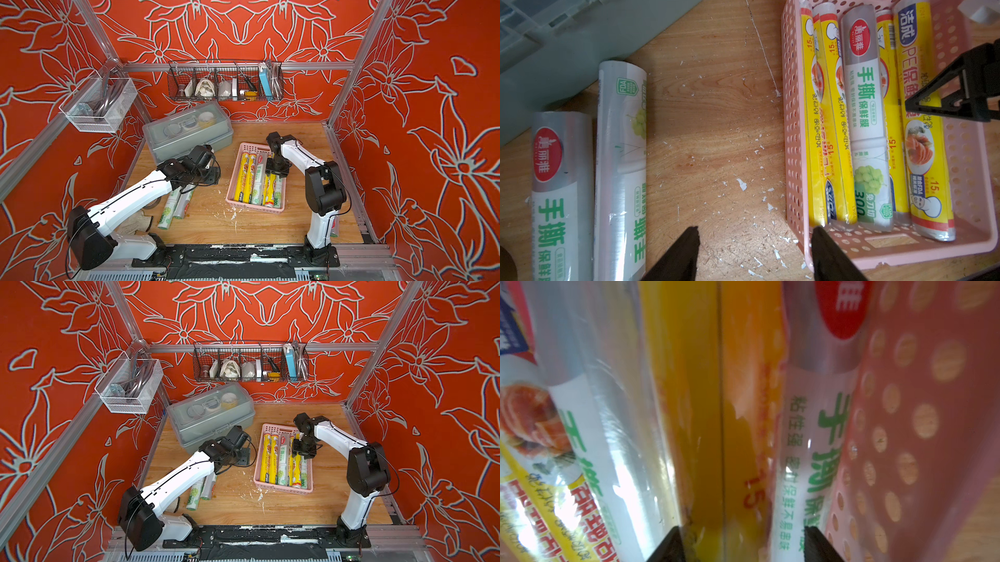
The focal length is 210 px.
### What is the distance that the fingertips are from the basket at <940, 399>?
Around 85 mm.

